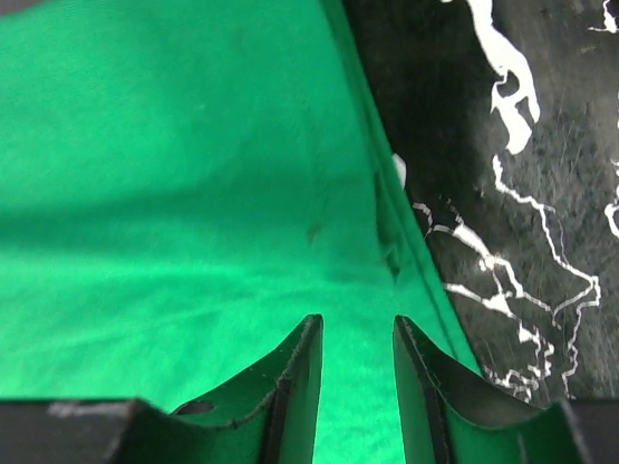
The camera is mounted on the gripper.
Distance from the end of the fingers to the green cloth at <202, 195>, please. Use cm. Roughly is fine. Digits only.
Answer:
7
